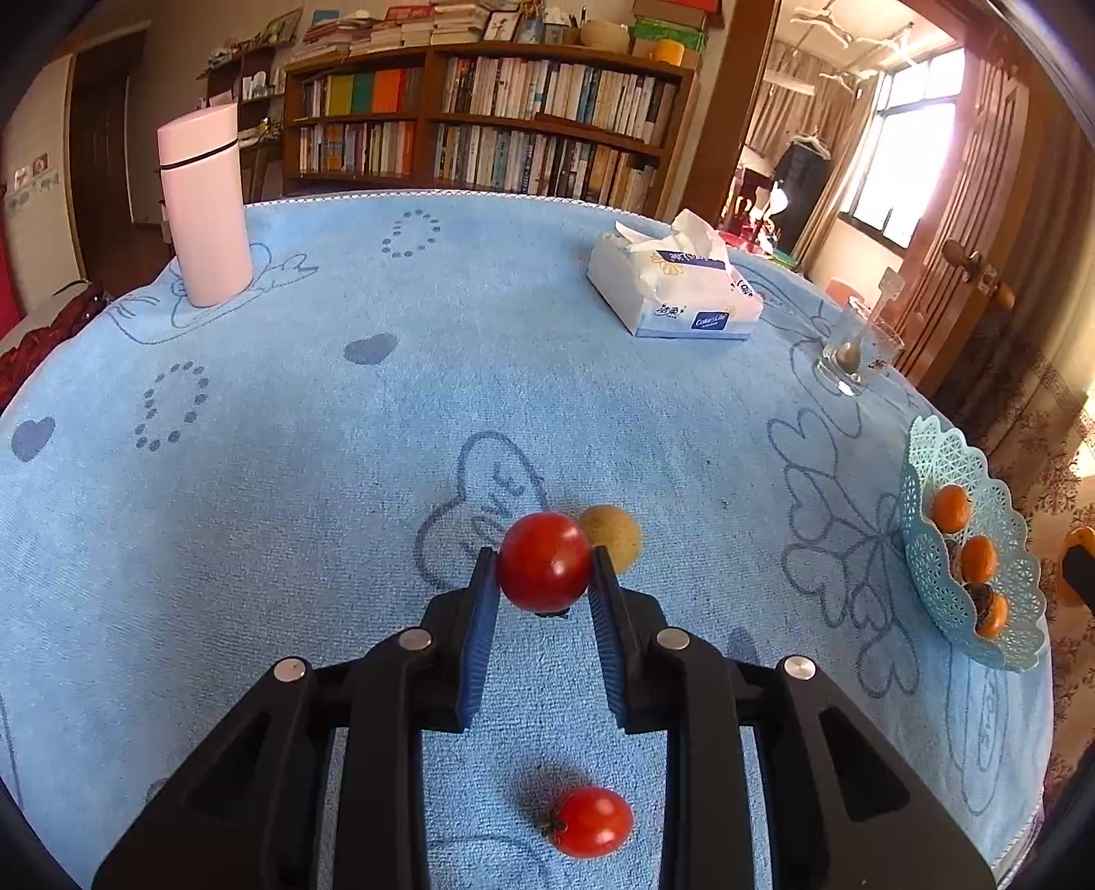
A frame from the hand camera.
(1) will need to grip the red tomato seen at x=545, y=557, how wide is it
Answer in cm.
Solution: 2.6 cm.
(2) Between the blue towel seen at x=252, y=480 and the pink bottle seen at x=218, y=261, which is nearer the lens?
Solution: The blue towel.
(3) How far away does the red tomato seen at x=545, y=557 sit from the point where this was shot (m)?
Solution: 0.109 m.
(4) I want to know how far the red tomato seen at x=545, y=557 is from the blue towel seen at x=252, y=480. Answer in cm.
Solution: 14.1 cm.
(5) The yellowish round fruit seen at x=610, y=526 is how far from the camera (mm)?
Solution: 159 mm.
